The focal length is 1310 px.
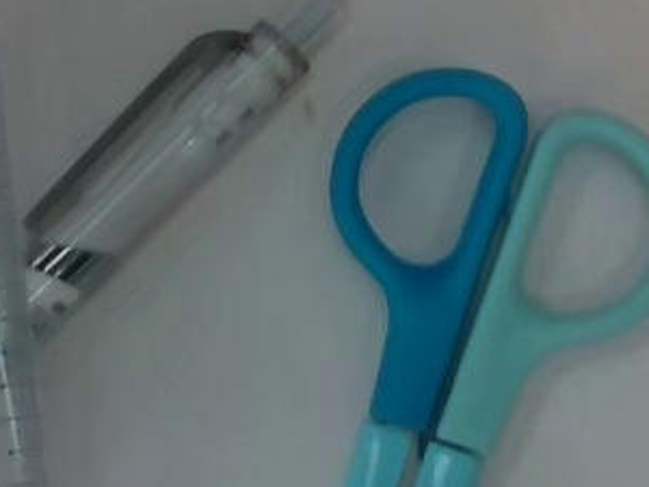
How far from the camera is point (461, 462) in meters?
0.190

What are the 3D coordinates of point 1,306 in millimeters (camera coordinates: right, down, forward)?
(-49, 9, 195)

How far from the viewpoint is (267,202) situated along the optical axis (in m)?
0.204

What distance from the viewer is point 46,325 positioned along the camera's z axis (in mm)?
199

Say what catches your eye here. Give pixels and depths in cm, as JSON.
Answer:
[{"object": "scissors", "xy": [446, 423], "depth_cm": 19.1}]

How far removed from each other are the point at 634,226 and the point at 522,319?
23 mm

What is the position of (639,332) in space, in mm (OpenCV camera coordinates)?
(46, 13, 196)

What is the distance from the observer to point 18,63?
8.27 inches

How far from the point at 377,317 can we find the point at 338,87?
3.6 centimetres

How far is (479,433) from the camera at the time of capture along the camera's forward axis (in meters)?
0.191

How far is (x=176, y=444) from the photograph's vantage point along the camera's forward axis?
0.199m

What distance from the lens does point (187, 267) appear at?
203 millimetres

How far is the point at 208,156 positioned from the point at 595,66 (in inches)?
2.38

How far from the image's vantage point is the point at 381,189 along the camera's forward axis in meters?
0.202
